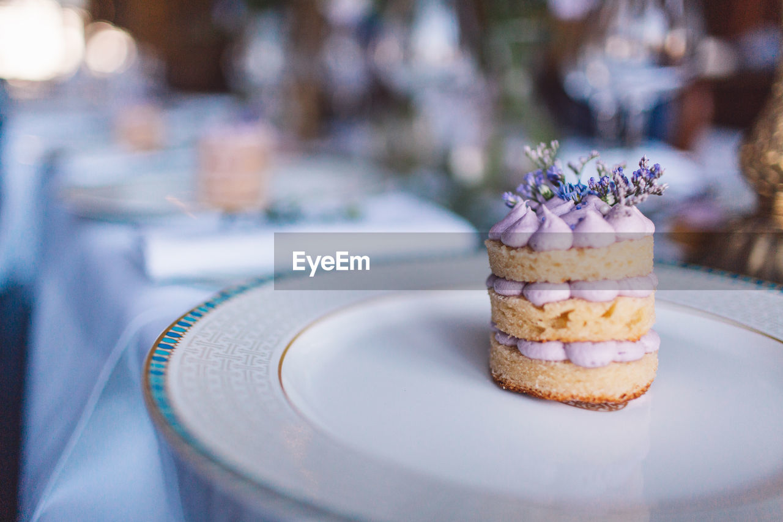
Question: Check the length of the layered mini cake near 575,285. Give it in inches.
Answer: ~3.8 inches

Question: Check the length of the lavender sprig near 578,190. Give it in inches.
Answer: ~2.6 inches

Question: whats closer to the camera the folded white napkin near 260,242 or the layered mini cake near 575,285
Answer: The layered mini cake

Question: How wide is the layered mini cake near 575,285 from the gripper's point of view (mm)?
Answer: ~67 millimeters

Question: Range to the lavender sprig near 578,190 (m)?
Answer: ~0.368 meters

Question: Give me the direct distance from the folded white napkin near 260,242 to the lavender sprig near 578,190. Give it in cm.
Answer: ~17.9 centimeters

